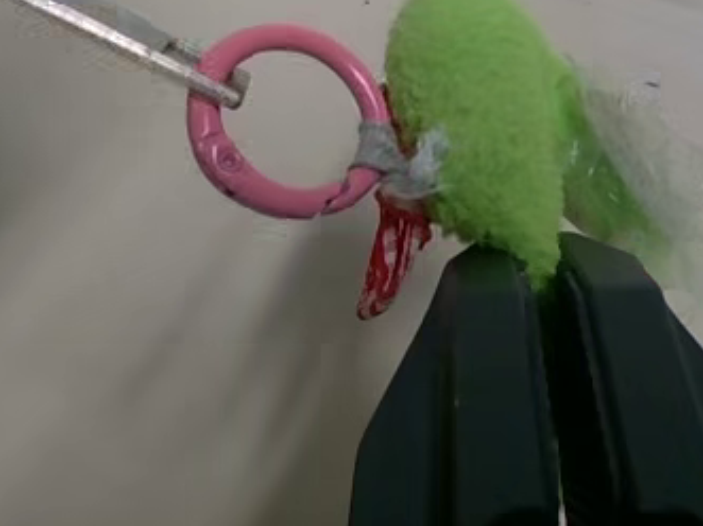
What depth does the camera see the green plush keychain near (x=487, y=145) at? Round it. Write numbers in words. Nine centimetres
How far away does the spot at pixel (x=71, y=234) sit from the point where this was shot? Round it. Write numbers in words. Eighteen centimetres
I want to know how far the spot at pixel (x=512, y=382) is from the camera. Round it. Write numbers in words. Seven centimetres
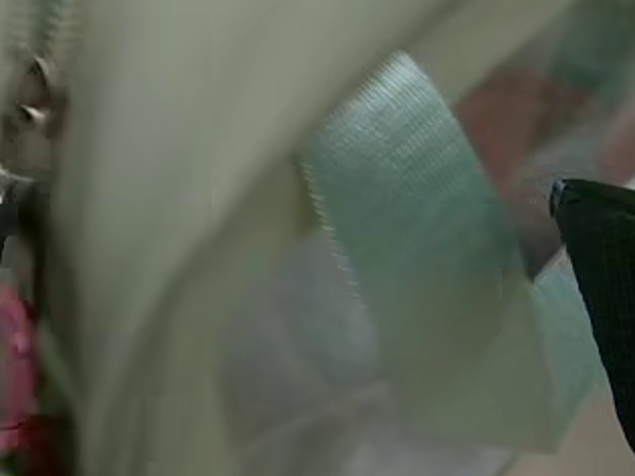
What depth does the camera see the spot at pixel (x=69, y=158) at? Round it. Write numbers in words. Nine centimetres
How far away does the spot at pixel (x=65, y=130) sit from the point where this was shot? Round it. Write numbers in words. Nine centimetres
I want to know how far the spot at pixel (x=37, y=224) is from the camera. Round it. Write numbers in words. Ten centimetres
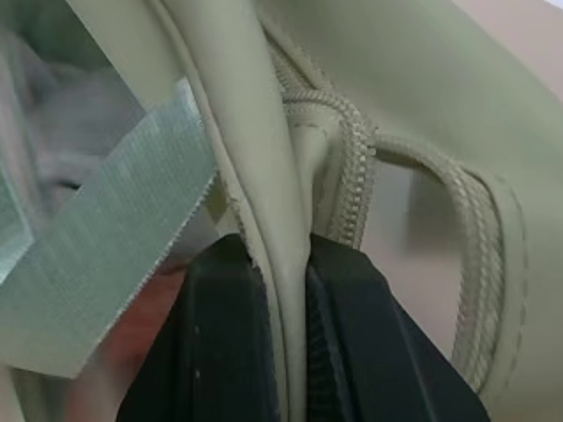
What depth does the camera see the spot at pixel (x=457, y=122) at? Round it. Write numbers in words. Twelve centimetres
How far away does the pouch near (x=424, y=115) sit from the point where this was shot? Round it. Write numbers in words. Twelve centimetres
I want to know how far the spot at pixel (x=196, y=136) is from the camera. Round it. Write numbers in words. Nine centimetres
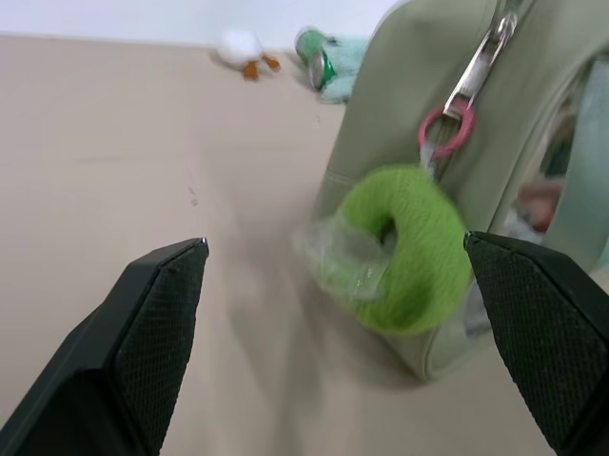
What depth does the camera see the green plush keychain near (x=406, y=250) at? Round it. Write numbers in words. Thirteen centimetres
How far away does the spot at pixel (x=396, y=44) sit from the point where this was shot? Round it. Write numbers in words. Fifteen centimetres
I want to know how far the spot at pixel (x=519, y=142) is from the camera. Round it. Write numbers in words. Thirteen centimetres
